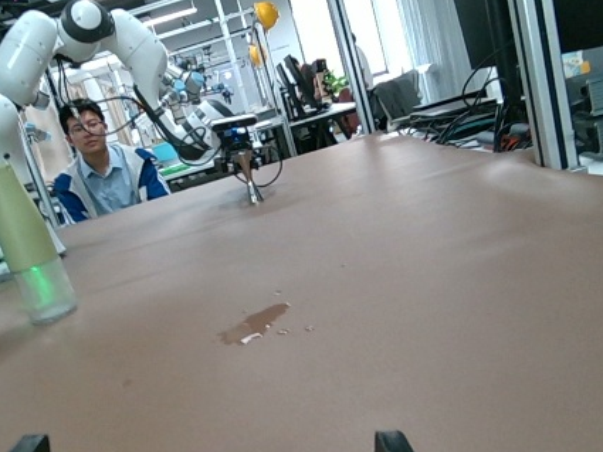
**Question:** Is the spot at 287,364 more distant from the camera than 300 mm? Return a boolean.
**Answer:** True

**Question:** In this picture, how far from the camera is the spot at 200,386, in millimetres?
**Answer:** Approximately 462 mm.

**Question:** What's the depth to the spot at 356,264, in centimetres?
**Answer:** Approximately 66.3 cm.

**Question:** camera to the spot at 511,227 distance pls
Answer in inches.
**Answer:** Approximately 25.4 in.

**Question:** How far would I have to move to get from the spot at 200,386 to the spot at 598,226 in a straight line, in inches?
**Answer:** Approximately 16.7 in.

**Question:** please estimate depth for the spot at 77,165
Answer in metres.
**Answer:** Approximately 2.187 m.

